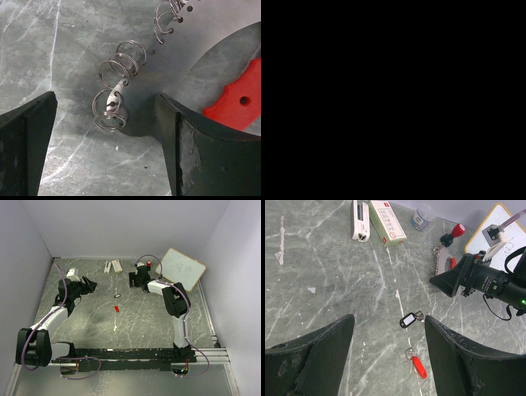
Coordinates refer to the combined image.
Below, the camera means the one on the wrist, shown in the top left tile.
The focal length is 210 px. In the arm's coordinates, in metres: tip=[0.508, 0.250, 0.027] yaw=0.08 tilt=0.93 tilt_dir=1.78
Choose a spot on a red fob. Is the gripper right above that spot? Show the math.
Red fob: pixel (247, 94)
Going straight down, the gripper lands at: (111, 93)
Error right in the picture ≈ 0.096 m
Error up in the picture ≈ 0.002 m
Picture right, in the arm's axes = (cos(yaw), sin(yaw)) = (cos(0.08), sin(0.08)) = (0.997, 0.080)
Picture up, in the arm's axes = (-sin(yaw), cos(yaw)) = (-0.080, 0.997)
Move = error right × picture right + error up × picture up = 0.096 × (0.997, 0.080) + 0.002 × (-0.080, 0.997) = (0.096, 0.010) m
New position = tip + move = (0.508, 0.250) + (0.096, 0.010) = (0.604, 0.260) m
Length of the move = √(0.096² + 0.010²) = 0.097 m
Lined up (within 0.02 m)? 0.097 ≥ 0.02, so no
